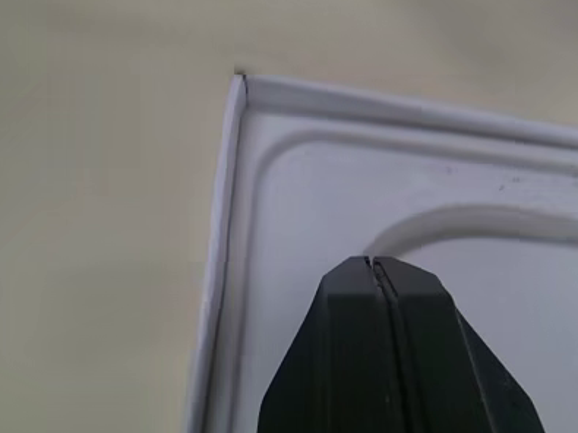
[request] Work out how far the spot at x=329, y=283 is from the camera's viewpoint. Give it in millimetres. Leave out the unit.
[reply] 79
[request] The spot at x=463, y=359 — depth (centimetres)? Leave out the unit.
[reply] 6.5
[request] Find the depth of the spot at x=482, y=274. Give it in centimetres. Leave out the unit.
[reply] 11.5
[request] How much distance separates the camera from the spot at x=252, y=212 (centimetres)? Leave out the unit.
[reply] 11.1
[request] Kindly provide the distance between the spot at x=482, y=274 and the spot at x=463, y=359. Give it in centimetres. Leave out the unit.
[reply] 5.4
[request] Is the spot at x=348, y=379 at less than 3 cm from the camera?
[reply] No.
